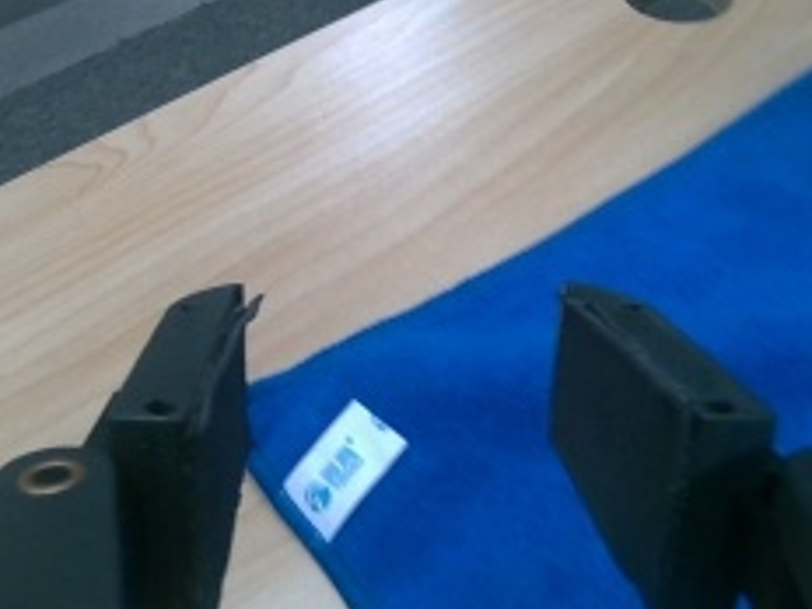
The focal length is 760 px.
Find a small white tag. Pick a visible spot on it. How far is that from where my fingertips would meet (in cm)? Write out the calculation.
Where the fingertips would meet: at (388, 351), depth ≈ 11.4 cm
Small white tag: at (355, 449), depth ≈ 22.1 cm
Ahead = object depth − fingertip depth = 22.1 − 11.4 = 10.7 cm
Right of the fingertips ≈ 0.0 cm
Down from the fingertips ≈ 3.6 cm
Distance = √(ahead² + right² + down²) = √(10.7² + 0.0² + 3.6²) = 11.3 cm
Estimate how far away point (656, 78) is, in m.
0.31
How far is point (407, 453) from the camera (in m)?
0.22
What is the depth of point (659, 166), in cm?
28.5
